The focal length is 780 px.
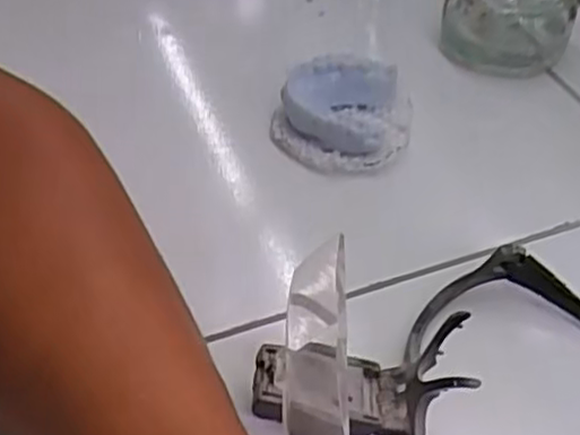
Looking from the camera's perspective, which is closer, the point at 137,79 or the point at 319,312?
the point at 319,312

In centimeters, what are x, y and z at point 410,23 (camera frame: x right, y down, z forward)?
(10.4, -16.7, 66.8)

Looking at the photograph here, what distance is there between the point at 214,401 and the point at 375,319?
0.416 feet

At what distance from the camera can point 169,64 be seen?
827mm

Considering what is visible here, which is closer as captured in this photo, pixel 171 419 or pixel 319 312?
pixel 171 419

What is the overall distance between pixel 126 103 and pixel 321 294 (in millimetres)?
664

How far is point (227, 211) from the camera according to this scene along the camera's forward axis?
101.5 cm

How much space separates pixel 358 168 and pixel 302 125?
1.42 inches

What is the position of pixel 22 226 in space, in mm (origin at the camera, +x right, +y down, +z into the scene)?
(-97, 3, 286)

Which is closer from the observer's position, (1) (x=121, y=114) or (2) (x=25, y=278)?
(2) (x=25, y=278)

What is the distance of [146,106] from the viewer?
2.978ft

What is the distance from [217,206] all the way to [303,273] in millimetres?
726

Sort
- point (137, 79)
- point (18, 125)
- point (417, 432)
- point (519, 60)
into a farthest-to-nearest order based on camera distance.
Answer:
point (137, 79)
point (519, 60)
point (18, 125)
point (417, 432)

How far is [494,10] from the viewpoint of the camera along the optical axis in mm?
469

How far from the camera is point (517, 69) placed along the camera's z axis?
454mm

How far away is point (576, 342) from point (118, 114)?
0.722 metres

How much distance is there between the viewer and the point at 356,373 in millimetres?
287

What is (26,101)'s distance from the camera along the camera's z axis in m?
0.307

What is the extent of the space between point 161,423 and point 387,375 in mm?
103

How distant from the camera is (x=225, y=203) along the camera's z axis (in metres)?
1.004

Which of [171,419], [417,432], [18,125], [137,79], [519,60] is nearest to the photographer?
[171,419]

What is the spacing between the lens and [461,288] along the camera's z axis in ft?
1.068

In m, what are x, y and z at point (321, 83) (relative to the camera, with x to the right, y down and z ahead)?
(0.017, -0.072, 0.420)
